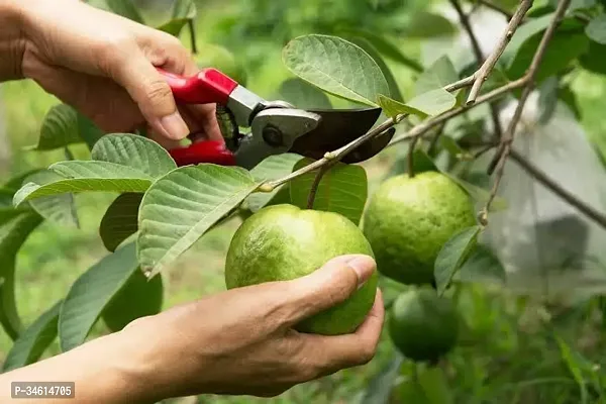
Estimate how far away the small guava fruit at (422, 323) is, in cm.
95.7
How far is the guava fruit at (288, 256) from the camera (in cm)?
63.8
